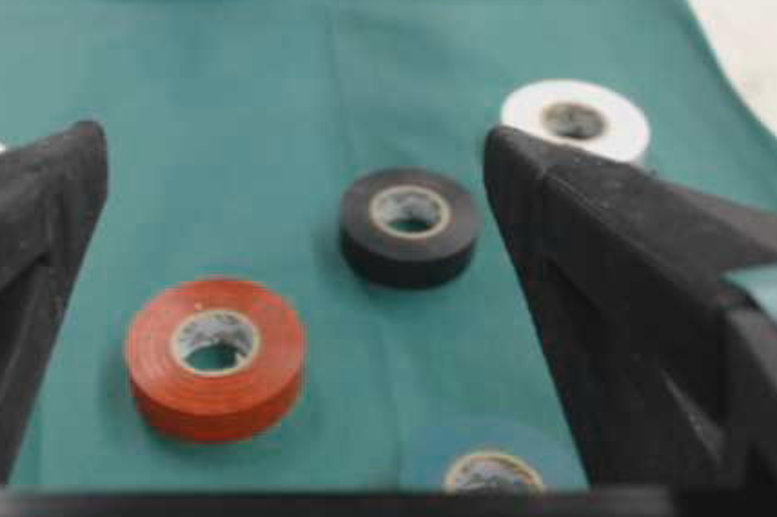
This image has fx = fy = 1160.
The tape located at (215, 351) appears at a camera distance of 19.8in.
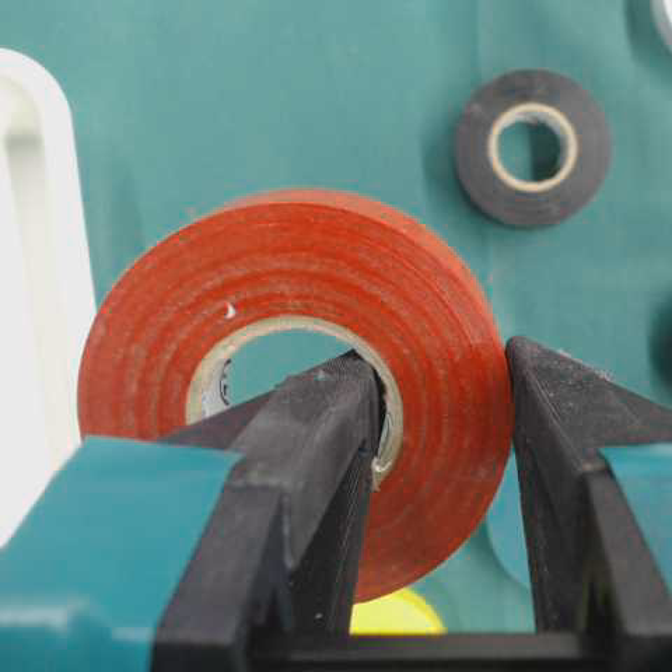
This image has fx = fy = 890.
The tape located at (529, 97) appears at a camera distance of 15.0in.
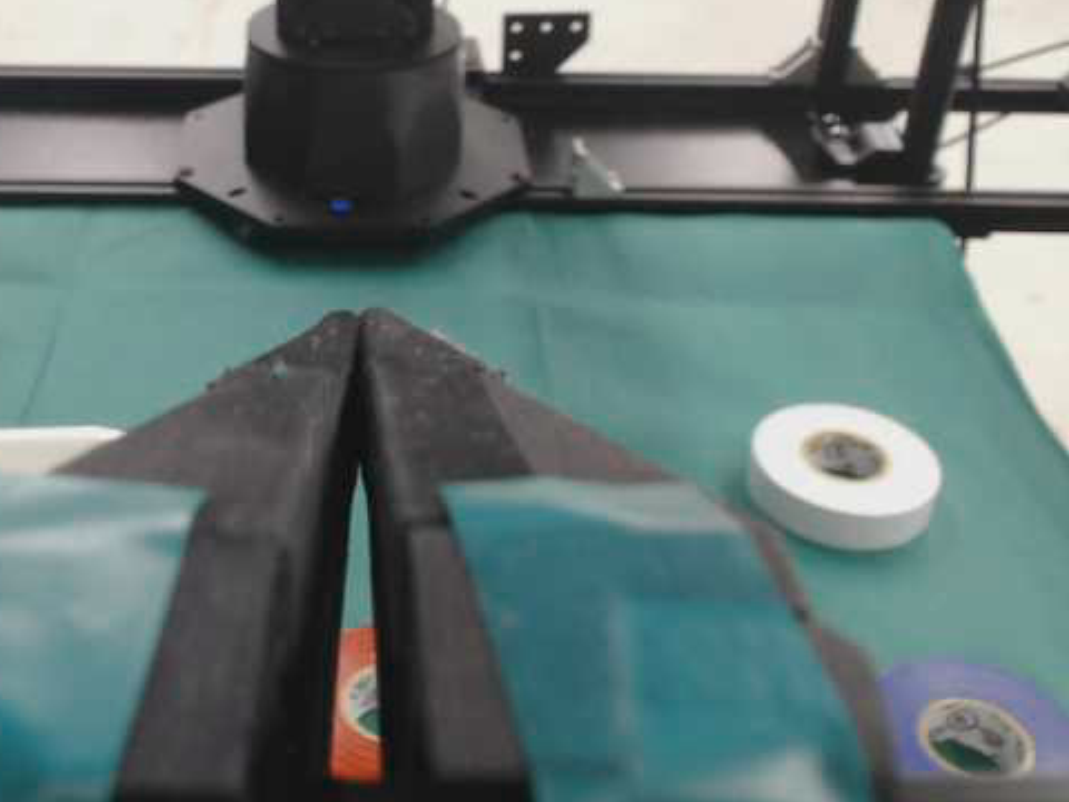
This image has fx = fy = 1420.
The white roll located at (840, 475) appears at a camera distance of 23.8in.
